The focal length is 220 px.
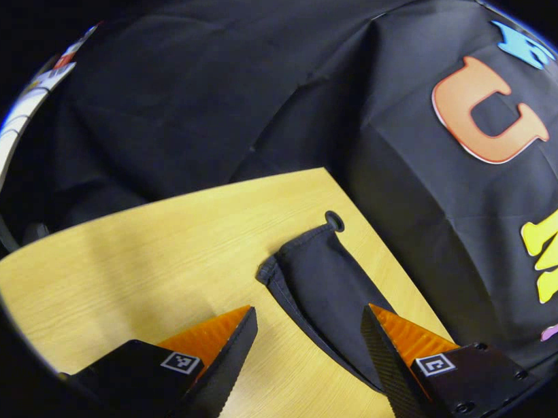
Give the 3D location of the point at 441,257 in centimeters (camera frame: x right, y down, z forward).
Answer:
(39.8, 13.2, 41.6)

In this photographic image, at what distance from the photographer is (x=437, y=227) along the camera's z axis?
0.41 meters

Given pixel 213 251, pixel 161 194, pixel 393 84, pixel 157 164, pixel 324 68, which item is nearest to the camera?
pixel 213 251

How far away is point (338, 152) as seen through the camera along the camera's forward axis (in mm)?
540

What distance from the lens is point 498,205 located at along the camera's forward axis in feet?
1.00

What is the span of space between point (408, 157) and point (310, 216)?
27.9 cm

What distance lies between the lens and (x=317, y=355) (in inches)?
8.75

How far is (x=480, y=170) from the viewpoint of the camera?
329 mm

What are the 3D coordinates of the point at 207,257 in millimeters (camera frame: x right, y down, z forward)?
(-89, 65, 251)

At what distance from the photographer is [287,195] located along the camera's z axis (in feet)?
1.39

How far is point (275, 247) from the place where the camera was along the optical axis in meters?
0.32

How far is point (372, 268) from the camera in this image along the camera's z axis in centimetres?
42.3

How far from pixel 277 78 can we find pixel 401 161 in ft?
1.26

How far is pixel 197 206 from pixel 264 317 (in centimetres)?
18.7

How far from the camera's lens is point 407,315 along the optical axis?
0.39m

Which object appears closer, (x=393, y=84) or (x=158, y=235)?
(x=158, y=235)

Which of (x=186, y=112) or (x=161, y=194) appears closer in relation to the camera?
(x=186, y=112)

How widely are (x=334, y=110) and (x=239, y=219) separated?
1.361ft

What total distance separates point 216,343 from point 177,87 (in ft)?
1.86

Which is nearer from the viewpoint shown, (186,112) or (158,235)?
(158,235)

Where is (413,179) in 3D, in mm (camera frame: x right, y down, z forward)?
(304, -85, 427)

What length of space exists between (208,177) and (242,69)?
39.3 cm

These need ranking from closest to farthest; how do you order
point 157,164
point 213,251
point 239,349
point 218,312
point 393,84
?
point 239,349 → point 218,312 → point 213,251 → point 393,84 → point 157,164
